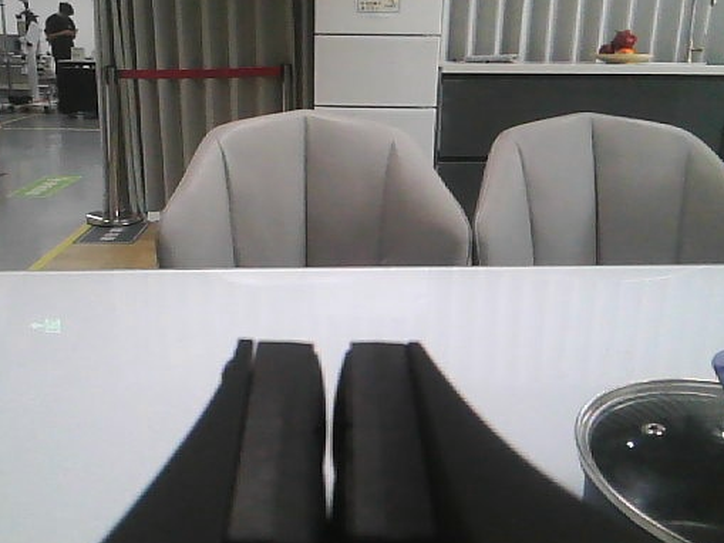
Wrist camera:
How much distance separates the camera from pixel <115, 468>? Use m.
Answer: Around 0.474 m.
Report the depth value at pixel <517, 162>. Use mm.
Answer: Around 1188 mm.
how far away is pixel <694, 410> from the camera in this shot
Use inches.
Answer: Around 15.9 in.
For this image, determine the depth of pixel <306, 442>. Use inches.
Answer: Around 3.6 in.
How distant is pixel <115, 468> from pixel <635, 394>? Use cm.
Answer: Around 33.2 cm.
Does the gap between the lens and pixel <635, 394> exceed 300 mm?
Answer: Yes.
